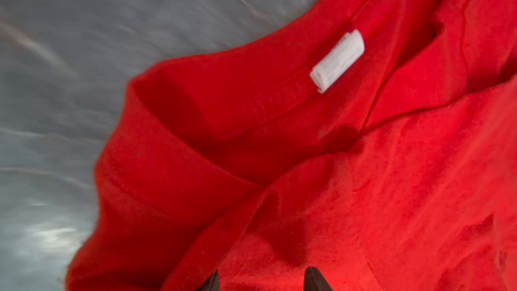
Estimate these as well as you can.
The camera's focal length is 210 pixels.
Input: Sweeping sideways from the photo's centre, which direction gets you to the cloth at pixel <379, 180> before you hit the edge, right or left?
Output: Right
Input: As a diptych made by cutting this image in two, which panel omits the part of the cloth at pixel <379, 180>, right or left?
Output: Left
